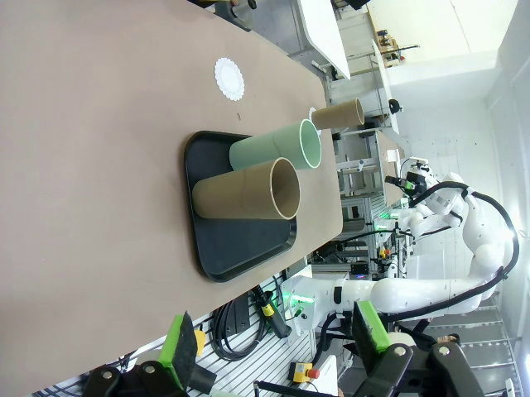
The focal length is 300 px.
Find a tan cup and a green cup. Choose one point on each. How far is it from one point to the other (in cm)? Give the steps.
Tan cup: pixel (262, 190), depth ≈ 38.7 cm
Green cup: pixel (295, 142), depth ≈ 47.7 cm
Gap in the image plane ≈ 9.6 cm
Depth gap = 47.7 − 38.7 = 9.0 cm
Total distance = √(gap in the image plane² + depth gap²) = √(9.6² + 9.0²) = 13.2 cm
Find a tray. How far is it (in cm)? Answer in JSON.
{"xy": [230, 246], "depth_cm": 54.8}
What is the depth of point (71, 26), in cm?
29.8
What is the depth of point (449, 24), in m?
3.753
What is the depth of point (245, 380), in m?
0.764
